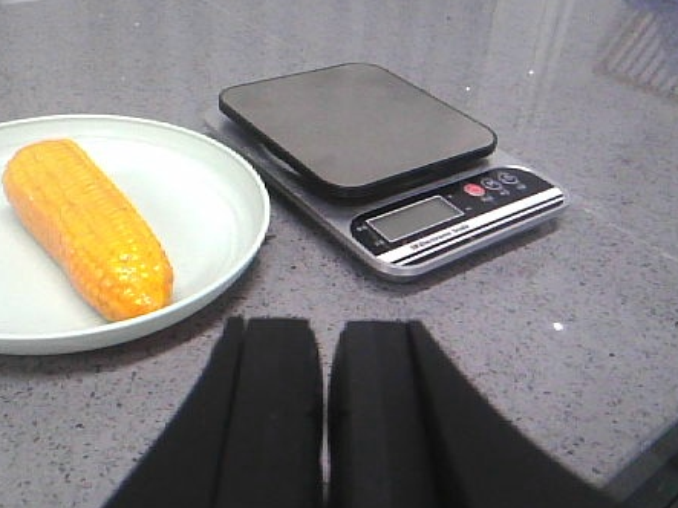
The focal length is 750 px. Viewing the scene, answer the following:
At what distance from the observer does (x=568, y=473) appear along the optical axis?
0.251ft

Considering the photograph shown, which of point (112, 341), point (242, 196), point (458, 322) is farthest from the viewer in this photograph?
point (242, 196)

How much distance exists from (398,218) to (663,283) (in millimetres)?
148

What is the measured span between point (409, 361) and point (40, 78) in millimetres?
527

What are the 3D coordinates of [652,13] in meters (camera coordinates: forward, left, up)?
(0.840, -0.354, 0.272)

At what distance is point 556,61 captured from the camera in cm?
67.0

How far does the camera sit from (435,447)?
3.37 inches

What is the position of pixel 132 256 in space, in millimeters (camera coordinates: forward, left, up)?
(336, 92, -1)

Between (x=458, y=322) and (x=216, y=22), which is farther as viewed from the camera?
(x=216, y=22)

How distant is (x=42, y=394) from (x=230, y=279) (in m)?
0.09

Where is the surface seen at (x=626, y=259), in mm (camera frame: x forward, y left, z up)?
(430, -163, -3)

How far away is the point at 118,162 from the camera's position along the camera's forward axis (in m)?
0.45

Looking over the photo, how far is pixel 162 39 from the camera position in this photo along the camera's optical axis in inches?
25.19

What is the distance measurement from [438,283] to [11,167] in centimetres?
22.6

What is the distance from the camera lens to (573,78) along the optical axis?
638mm

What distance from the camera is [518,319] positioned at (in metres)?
0.38

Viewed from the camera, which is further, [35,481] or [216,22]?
[216,22]

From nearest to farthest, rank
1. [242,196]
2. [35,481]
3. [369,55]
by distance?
[35,481]
[242,196]
[369,55]

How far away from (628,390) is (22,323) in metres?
0.27

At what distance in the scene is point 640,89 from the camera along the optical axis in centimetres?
63.3

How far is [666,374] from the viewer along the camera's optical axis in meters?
0.36

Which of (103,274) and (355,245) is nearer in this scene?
(103,274)
